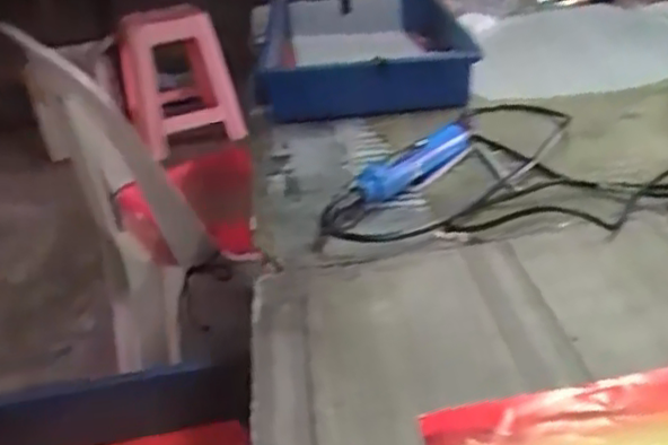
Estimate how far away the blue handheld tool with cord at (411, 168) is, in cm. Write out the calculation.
Opposite edges: (352, 189), (469, 129)
True span ≈ 13.8 cm
Span in the image = √((469 − 352)² + (189 − 129)²) = 131 px
Focal length ≈ 730 px
Depth = focal length × true span ÷ span in the image = 730 × 13.8 ÷ 131 = 76.9 cm
